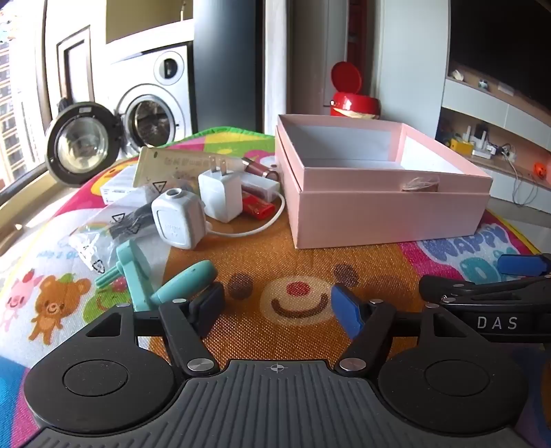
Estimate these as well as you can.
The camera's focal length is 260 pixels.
[request] At what distance from the camera does the pink box seen at x=386, y=214 appear? Don't guess: give "NOT_FOUND" if it isn't shown.
[reply] 19.3 cm
[request] The white charger seen at x=220, y=193 is less than 50 cm from camera, true? Don't guess: give "NOT_FOUND" if it isn't shown.
[reply] yep
